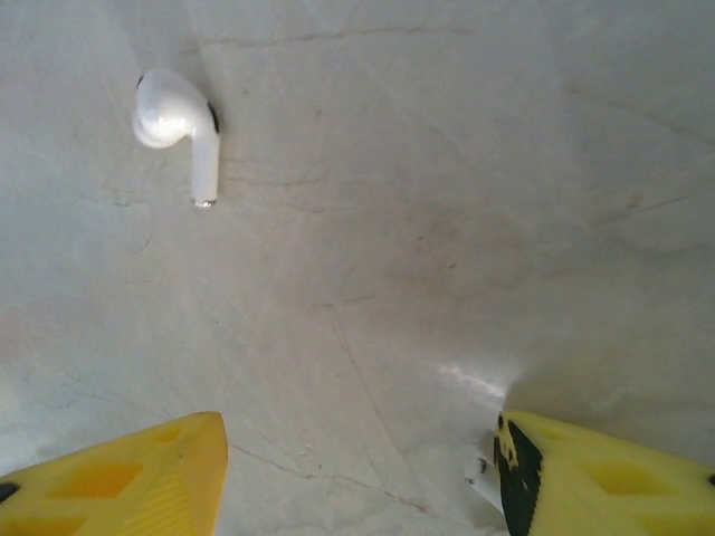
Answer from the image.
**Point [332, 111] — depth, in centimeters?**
9.4 cm.

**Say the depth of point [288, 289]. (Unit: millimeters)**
114 mm.

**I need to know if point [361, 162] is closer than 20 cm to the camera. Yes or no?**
Yes.

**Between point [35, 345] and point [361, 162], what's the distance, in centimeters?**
19.4 cm.

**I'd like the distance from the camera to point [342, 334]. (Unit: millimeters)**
110 mm.

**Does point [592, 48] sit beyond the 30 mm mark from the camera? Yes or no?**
Yes.

